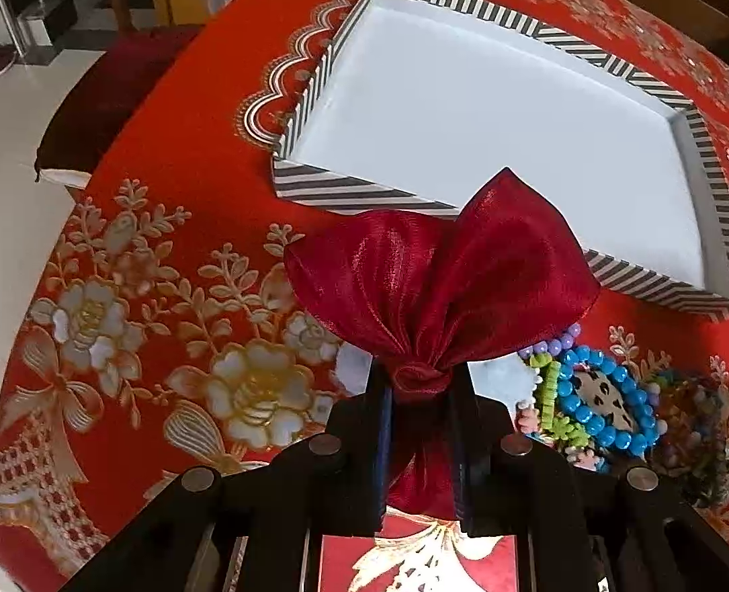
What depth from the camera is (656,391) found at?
0.199m

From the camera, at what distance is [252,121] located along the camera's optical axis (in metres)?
0.243

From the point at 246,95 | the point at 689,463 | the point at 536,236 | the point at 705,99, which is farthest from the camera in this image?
the point at 705,99

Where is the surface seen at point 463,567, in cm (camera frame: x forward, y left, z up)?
(16.7, -4.3, -13.4)

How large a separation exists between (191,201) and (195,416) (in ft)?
0.384

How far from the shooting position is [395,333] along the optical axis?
0.338ft

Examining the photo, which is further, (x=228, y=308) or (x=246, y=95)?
(x=246, y=95)

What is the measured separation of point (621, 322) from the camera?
22.3cm

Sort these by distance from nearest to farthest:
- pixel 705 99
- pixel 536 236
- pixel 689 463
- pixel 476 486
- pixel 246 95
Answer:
pixel 476 486
pixel 536 236
pixel 689 463
pixel 246 95
pixel 705 99

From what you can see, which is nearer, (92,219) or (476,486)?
(476,486)

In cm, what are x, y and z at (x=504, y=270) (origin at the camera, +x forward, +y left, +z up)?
(10.5, -3.7, 0.7)

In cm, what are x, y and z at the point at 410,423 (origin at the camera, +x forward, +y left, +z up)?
(10.4, -1.1, -3.3)

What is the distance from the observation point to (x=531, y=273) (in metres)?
0.102

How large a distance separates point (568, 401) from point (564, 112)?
22.8 centimetres

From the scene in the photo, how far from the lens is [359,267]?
4.21 inches

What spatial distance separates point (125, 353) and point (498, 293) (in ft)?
0.591

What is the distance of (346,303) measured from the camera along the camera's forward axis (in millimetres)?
106

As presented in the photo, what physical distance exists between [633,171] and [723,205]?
0.090m

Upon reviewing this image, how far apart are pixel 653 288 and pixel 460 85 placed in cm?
19.9

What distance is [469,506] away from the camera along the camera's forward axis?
0.219 feet

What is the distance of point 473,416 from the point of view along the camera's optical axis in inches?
3.33

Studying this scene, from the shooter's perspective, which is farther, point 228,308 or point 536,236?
point 228,308

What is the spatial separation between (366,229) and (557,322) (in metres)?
0.057
